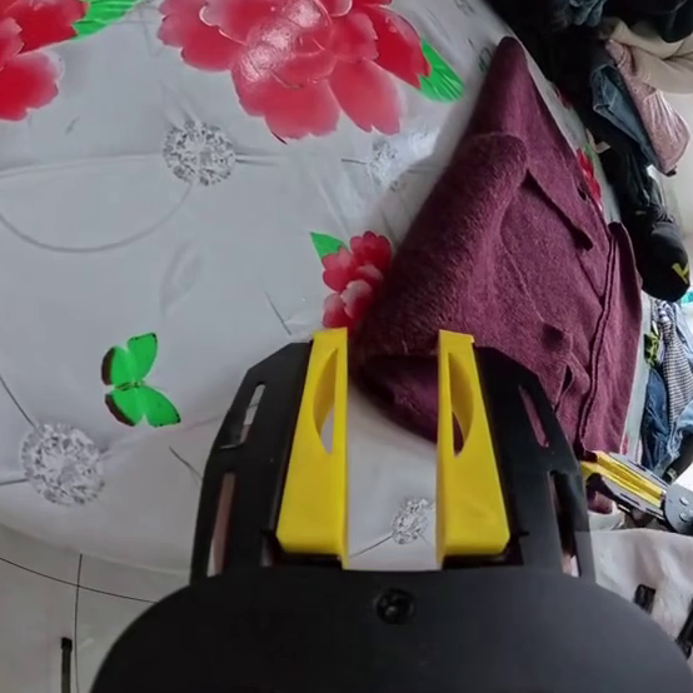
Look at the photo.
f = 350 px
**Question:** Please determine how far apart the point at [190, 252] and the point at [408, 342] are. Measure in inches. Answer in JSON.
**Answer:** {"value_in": 7.5}

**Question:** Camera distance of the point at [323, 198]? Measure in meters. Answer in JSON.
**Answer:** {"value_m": 0.308}

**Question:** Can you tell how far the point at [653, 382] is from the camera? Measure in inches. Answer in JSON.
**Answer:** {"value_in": 53.7}

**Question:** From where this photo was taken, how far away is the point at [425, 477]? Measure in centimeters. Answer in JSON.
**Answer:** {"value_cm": 36.9}

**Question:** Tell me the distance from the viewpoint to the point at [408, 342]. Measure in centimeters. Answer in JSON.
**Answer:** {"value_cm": 30.3}

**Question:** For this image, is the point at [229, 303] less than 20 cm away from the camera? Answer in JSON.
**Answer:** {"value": false}

